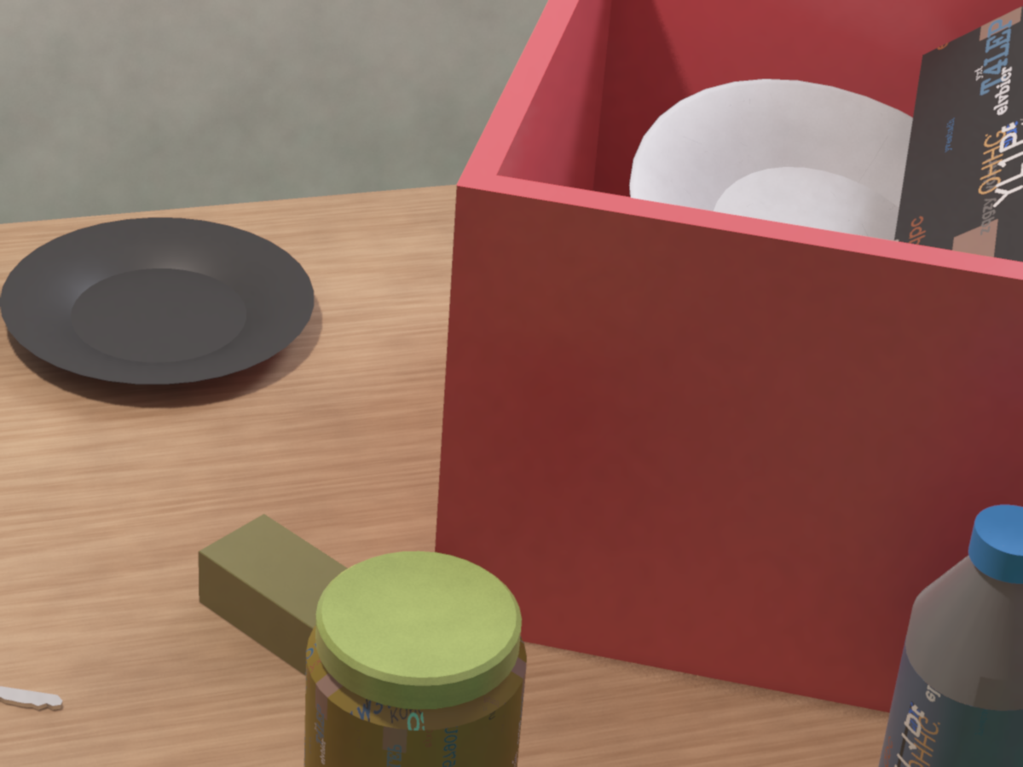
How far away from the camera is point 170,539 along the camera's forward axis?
3.398ft

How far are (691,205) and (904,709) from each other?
0.879ft

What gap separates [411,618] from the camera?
0.819m

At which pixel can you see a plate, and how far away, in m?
(157, 300), 1.192 m

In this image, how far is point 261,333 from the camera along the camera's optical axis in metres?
1.161

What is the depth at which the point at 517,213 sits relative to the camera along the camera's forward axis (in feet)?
2.877

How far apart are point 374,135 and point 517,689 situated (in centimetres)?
76.6

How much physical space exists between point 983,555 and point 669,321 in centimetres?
15.2

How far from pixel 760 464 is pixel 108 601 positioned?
295 millimetres

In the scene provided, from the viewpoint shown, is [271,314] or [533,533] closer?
[533,533]

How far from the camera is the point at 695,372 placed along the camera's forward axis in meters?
0.899

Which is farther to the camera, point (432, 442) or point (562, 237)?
point (432, 442)

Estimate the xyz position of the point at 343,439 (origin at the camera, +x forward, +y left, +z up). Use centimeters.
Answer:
(110.8, 8.1, -2.7)

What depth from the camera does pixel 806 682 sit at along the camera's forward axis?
0.972 m

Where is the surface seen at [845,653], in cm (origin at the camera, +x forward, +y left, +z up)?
(95.9, -14.0, -11.3)

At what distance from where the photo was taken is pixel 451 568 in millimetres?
844

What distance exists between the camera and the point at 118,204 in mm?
1504

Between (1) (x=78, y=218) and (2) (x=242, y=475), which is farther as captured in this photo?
(1) (x=78, y=218)
